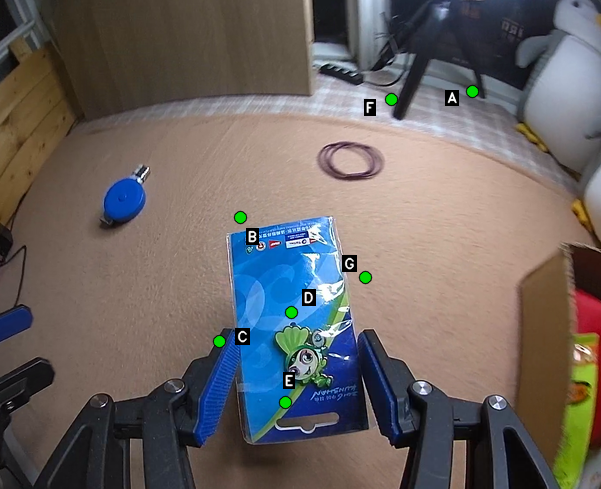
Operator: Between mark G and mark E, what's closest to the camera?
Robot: mark E
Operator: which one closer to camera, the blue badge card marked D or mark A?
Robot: blue badge card marked D
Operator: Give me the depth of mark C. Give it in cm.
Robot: 10.1
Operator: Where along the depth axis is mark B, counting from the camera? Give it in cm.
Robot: 22.2
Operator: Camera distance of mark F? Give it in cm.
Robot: 29.3
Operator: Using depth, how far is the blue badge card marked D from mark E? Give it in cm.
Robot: 4.0
